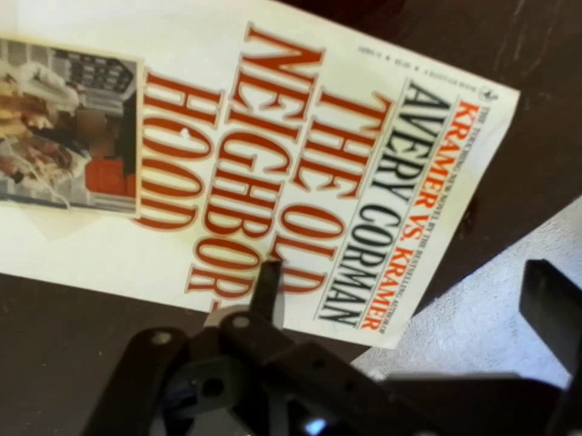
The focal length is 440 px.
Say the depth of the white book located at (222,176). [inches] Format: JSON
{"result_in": 5.5}
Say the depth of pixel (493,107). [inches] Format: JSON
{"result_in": 5.3}
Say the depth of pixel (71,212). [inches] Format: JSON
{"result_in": 5.6}
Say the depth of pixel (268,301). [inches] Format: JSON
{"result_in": 5.1}
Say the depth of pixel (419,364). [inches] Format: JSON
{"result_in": 50.2}
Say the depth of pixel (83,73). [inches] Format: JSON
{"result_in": 5.0}
